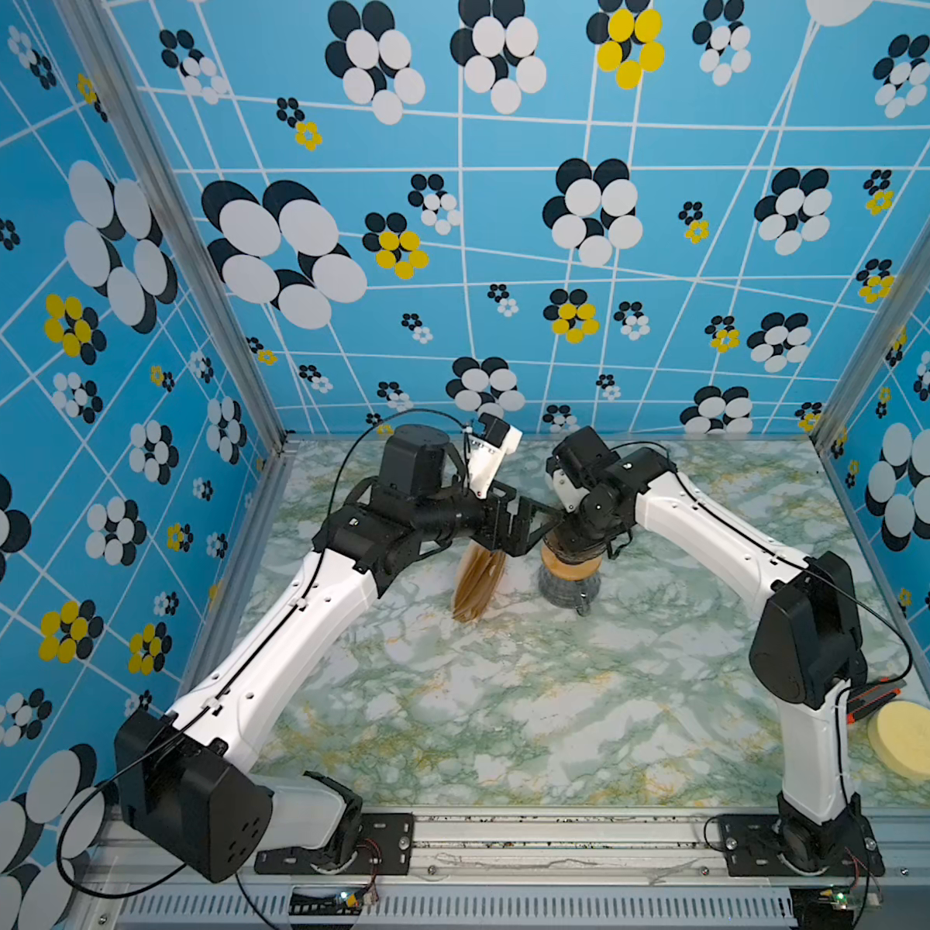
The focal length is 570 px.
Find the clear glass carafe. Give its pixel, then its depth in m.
(580, 594), 0.901 m
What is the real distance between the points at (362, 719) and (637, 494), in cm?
55.2
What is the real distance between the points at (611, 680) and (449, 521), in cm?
44.2
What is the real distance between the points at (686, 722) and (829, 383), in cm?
74.8
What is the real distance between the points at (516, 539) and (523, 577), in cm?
39.4
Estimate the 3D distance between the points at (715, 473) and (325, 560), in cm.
88.6
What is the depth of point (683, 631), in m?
0.95
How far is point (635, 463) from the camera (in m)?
0.66
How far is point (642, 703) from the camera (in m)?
0.88
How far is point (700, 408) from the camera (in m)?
1.22
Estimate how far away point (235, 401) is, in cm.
110.7
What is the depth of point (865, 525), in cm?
112.9
